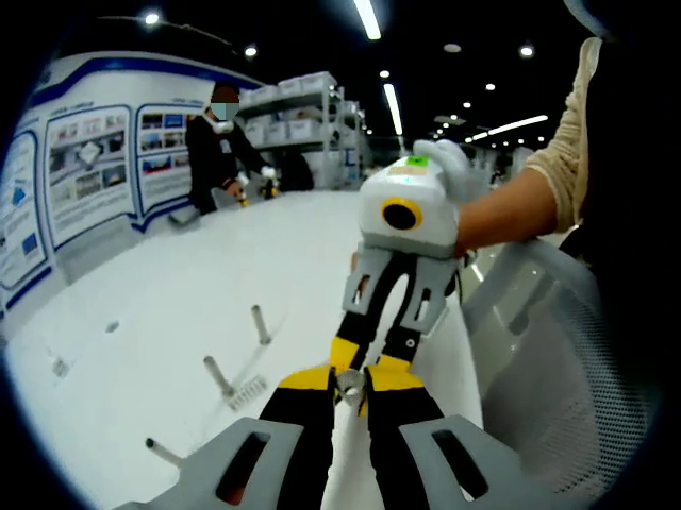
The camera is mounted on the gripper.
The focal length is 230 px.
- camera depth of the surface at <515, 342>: 8.0 in
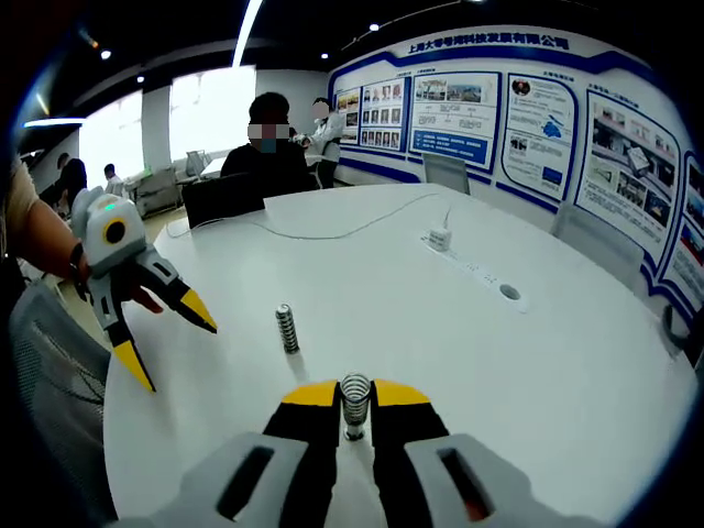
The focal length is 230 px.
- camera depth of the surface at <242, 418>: 6.0 in
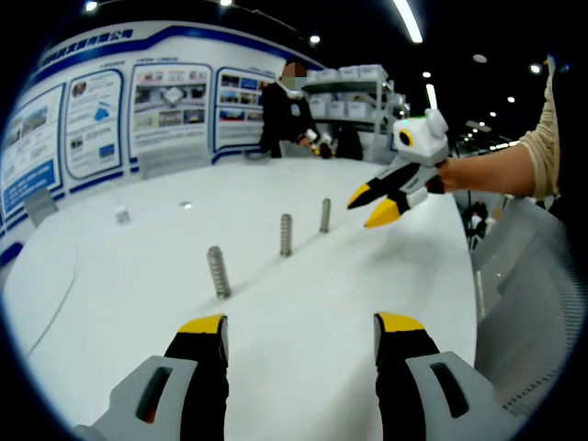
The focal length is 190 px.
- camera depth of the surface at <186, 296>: 7.0 in
